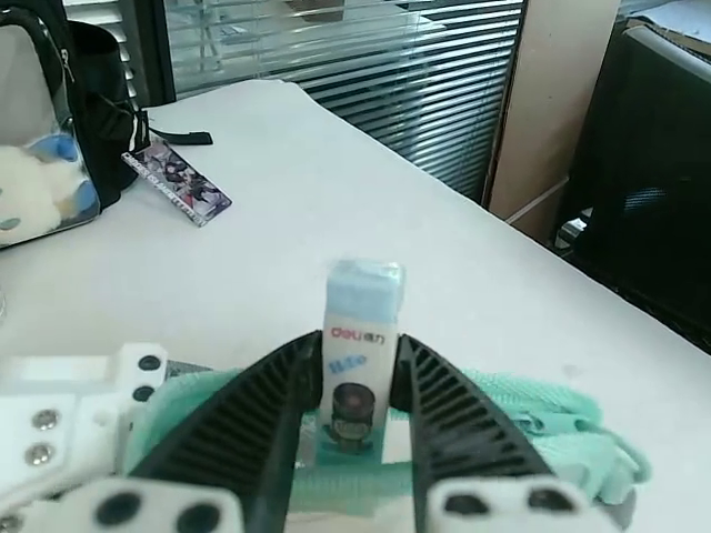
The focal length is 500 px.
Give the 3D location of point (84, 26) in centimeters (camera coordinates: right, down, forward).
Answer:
(-25.2, -21.6, 44.9)

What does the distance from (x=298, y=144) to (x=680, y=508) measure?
1.709 feet

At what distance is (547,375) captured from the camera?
0.414 m

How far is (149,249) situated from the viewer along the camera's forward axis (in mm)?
460

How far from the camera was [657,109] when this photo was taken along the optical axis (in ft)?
1.618

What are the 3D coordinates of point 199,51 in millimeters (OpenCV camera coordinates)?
(-230, -297, 694)

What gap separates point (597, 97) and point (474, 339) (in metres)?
1.016

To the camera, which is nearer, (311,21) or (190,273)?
(190,273)

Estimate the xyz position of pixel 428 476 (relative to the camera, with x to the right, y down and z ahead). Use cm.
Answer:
(1.0, 3.5, 8.4)

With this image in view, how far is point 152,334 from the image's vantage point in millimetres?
393

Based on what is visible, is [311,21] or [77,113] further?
[311,21]

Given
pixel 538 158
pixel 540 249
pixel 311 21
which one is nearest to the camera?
pixel 540 249

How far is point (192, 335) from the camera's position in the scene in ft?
1.302

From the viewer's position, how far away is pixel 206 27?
0.683m

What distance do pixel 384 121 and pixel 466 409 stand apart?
0.955 metres

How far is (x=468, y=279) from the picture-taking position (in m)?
0.485

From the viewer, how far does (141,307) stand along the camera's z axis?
41.1 cm

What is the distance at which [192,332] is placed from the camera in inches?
15.70

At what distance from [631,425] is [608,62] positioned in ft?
3.341

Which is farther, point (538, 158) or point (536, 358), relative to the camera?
point (538, 158)

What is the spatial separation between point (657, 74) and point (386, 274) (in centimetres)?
46.7

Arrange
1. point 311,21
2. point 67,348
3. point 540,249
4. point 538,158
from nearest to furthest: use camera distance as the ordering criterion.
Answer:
point 67,348 → point 540,249 → point 311,21 → point 538,158

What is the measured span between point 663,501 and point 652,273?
1.115 ft
